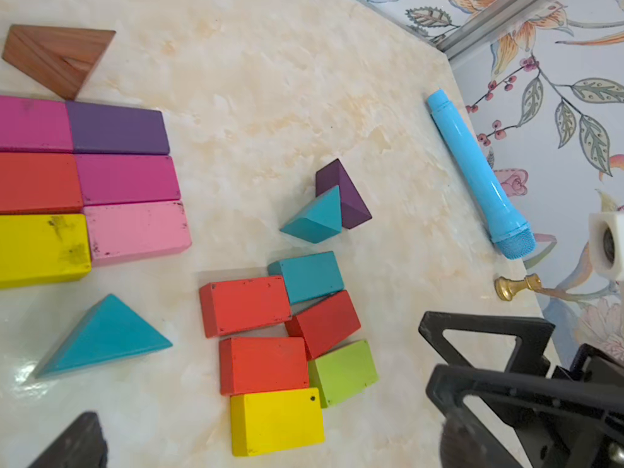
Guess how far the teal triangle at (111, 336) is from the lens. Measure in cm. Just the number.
19.7
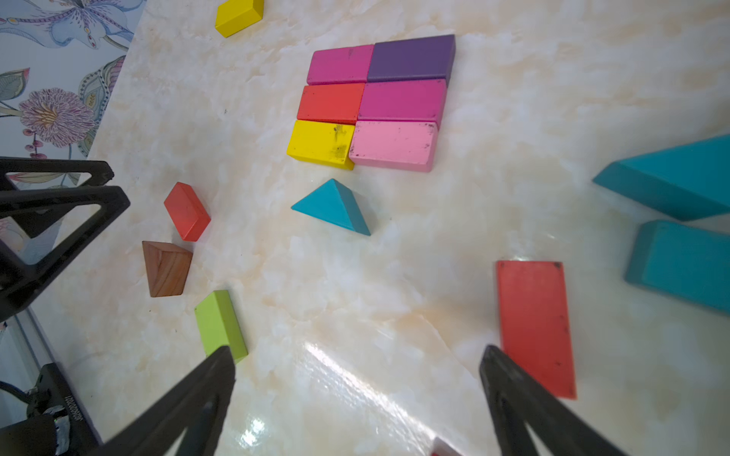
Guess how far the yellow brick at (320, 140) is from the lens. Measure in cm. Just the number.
20.8
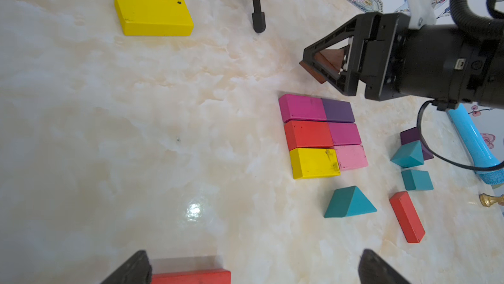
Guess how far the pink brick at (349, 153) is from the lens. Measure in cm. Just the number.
27.1
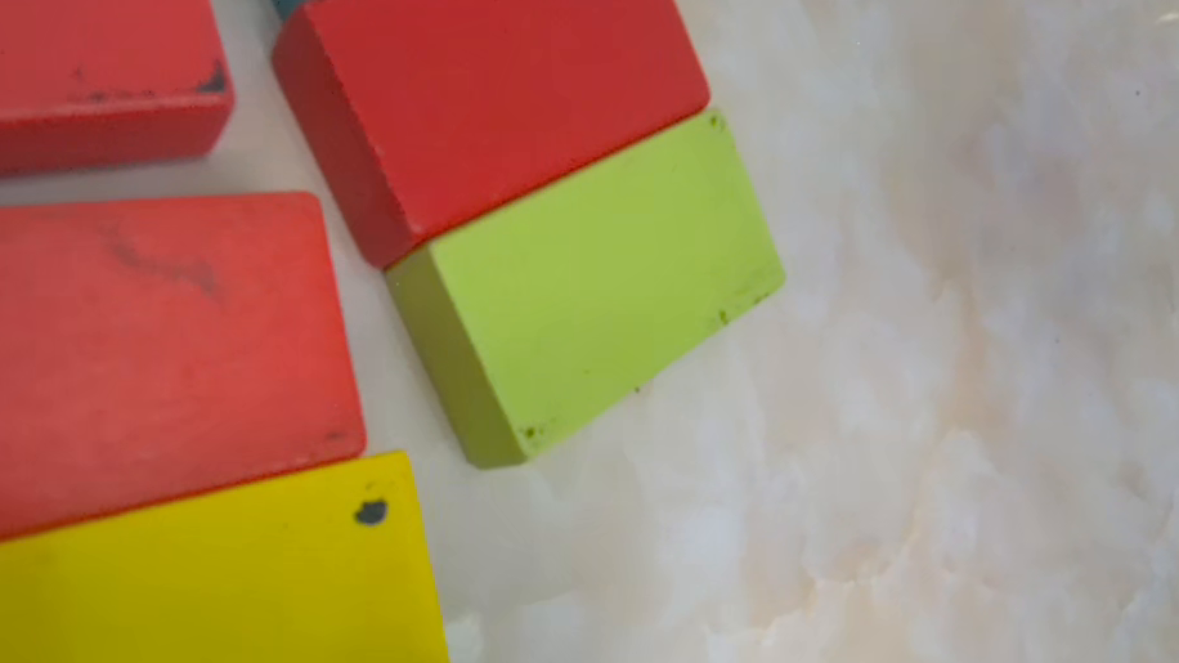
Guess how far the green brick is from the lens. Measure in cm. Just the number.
11.6
